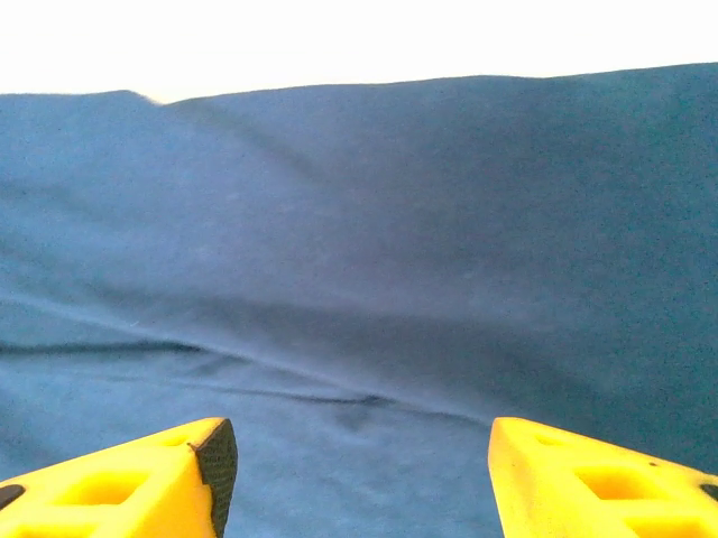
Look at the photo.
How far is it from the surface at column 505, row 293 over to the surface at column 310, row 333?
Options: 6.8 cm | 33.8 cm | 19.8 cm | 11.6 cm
6.8 cm
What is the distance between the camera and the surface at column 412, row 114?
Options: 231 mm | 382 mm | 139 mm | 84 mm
139 mm
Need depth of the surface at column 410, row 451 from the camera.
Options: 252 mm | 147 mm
147 mm
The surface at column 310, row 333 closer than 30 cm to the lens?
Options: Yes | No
Yes
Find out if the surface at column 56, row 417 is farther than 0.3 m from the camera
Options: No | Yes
No
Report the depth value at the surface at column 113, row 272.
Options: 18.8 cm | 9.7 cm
18.8 cm
